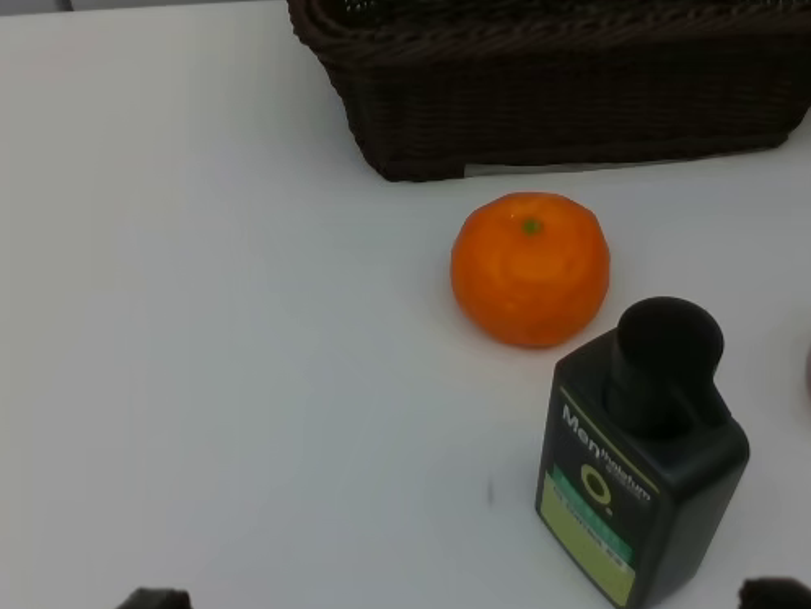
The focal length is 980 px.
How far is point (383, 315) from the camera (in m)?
0.479
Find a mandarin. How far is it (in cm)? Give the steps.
Position in the image: (528, 267)
Endpoints: (451, 271), (609, 271)
Size in pixels = 609 − 451 = 158 px
Physical size ≈ 7.2 cm
Distance from the camera = focal length × physical size ÷ size in pixels = 980 × 7.2 ÷ 158 = 44.7 cm
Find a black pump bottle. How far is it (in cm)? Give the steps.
Position in the image: (639, 468)
Endpoints: (575, 351), (714, 532)
Size in pixels = √((714 − 575)² + (532 − 351)²) = 228 px
Physical size ≈ 8.1 cm
Distance from the camera = focal length × physical size ÷ size in pixels = 980 × 8.1 ÷ 228 = 34.8 cm
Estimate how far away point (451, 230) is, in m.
0.514
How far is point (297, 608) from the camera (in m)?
0.388
